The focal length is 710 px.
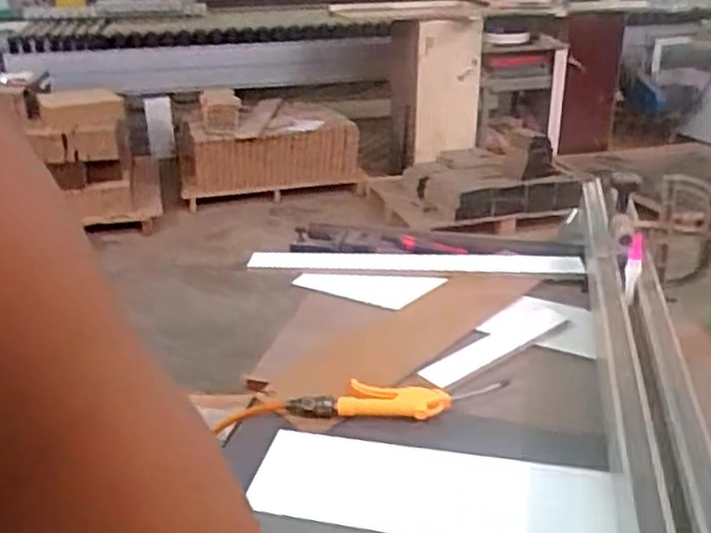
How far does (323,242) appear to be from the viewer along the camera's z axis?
4.503 feet

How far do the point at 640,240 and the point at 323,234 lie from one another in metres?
0.584

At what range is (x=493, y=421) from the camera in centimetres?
87.6

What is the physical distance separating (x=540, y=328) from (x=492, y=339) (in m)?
0.079

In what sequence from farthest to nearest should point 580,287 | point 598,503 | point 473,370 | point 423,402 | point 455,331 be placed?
point 580,287 → point 455,331 → point 473,370 → point 423,402 → point 598,503

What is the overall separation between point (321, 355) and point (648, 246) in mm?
535

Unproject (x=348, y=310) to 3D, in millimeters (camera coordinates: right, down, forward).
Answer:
(-12, 71, 1127)

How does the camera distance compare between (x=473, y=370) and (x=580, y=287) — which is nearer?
(x=473, y=370)

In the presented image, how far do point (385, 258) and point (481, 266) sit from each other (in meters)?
0.169

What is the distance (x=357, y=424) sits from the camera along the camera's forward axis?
84.8 cm

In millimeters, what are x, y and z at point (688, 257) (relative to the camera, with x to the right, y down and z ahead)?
(511, -14, 1091)

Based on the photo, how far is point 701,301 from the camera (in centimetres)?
111.9

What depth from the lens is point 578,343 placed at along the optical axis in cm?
101.6

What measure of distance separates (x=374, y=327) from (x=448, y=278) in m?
0.196

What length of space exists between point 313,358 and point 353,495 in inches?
9.36

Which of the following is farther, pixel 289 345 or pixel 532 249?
pixel 532 249

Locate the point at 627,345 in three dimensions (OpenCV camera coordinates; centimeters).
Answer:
(33.1, 9.6, 86.3)

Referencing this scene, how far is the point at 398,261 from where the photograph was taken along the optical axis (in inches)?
49.46

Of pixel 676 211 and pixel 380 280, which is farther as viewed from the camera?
pixel 380 280

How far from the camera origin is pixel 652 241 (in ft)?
3.589

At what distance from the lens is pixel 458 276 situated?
1.216m

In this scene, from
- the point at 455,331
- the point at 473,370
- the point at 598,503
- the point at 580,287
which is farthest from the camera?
the point at 580,287

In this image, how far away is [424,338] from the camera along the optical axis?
41.29 inches
